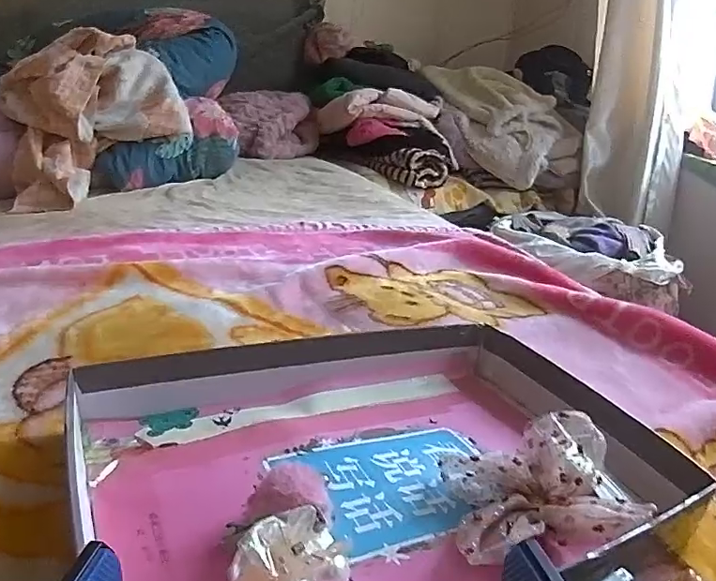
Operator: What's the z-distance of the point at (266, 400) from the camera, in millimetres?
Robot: ~362 millimetres.
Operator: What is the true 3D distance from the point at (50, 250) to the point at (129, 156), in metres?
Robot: ~0.560 metres.
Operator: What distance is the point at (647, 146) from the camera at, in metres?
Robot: ~1.683 metres.
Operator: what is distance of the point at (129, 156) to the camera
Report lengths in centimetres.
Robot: ~111.7 centimetres.
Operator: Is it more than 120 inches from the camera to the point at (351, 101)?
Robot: Nope.
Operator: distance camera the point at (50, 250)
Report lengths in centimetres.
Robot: ~61.7 centimetres.
